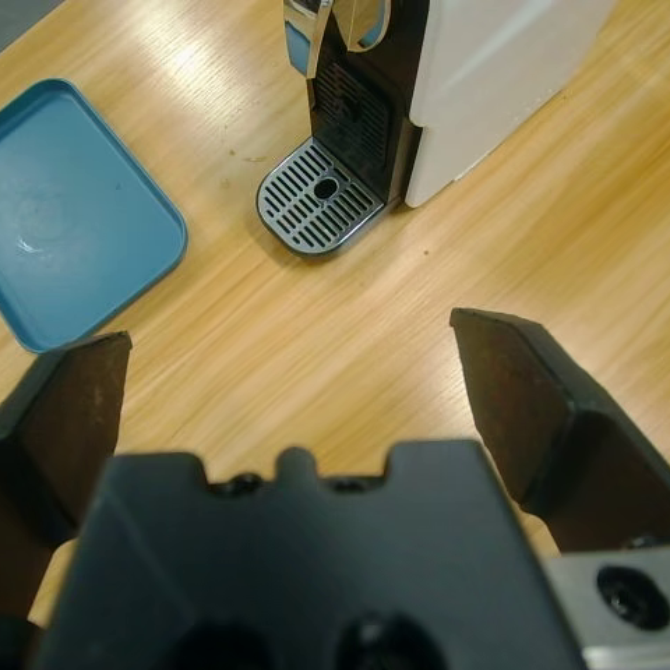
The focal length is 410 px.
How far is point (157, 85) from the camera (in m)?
0.382
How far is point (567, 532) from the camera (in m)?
0.082
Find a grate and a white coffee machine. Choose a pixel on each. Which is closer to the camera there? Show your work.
Grate: pixel (316, 203), depth ≈ 31.7 cm
White coffee machine: pixel (420, 84), depth ≈ 20.0 cm
Depths: 20.0 < 31.7
Answer: white coffee machine
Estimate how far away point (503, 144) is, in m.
0.334
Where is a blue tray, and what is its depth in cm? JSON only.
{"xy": [62, 224], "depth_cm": 36.5}
